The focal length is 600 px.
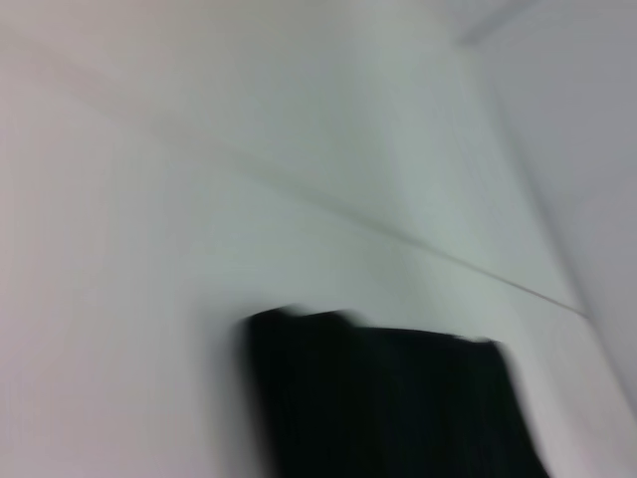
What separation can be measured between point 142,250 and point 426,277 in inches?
11.14

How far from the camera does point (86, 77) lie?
1.008 ft

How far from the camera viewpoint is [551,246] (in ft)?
2.784

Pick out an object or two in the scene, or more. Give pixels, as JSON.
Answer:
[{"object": "black shirt", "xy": [388, 399]}]

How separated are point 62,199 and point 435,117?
1.744 feet

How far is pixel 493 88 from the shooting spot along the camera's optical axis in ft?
3.340

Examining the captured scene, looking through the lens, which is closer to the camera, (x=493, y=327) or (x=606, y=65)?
(x=493, y=327)

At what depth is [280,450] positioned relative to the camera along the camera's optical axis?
0.939 ft

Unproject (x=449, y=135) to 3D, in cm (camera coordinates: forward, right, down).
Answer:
(72.3, 16.3, -12.6)

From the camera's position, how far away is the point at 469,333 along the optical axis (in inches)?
20.24

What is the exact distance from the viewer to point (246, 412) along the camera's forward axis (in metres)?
0.285

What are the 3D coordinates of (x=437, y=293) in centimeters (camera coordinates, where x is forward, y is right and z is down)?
(50.6, 10.5, 4.3)

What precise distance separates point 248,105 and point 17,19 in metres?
0.157

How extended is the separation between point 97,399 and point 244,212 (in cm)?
15.2

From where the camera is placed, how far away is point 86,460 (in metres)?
0.218

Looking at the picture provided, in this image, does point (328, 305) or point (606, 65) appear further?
point (606, 65)

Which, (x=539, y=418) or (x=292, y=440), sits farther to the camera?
(x=539, y=418)

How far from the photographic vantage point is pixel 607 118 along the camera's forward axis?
0.919 meters
